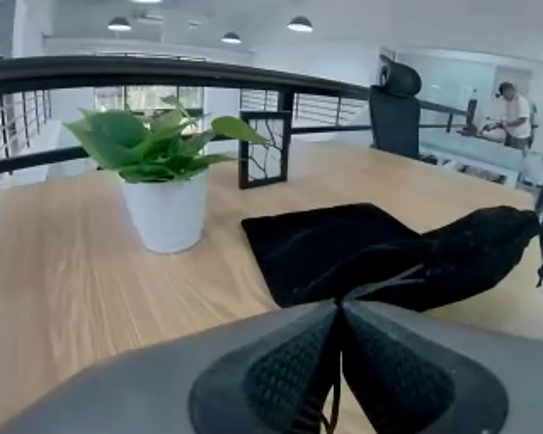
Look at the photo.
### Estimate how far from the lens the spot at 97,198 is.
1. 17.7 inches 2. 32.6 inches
1

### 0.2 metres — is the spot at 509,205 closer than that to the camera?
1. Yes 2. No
2

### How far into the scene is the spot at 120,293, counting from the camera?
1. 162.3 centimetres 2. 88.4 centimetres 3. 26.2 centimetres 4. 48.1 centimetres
3

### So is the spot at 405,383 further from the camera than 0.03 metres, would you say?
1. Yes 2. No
1

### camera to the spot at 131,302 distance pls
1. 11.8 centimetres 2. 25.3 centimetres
2

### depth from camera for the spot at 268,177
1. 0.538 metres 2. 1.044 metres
1

